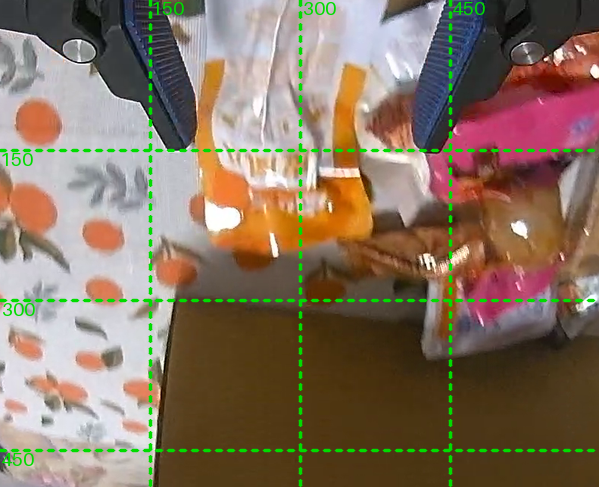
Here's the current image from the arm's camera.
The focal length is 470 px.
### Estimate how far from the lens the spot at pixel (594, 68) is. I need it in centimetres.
13.3 cm

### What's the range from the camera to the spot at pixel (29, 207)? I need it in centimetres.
18.2 cm

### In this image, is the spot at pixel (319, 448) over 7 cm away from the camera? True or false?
True

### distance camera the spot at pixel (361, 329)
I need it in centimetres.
23.9 cm

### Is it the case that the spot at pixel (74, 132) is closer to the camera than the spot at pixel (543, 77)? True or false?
False

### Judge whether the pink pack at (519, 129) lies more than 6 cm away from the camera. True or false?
True

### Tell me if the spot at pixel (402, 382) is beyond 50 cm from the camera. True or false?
False

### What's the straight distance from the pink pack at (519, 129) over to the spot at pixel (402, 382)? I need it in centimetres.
13.3 cm

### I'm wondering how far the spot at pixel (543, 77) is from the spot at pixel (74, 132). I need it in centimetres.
17.2 cm

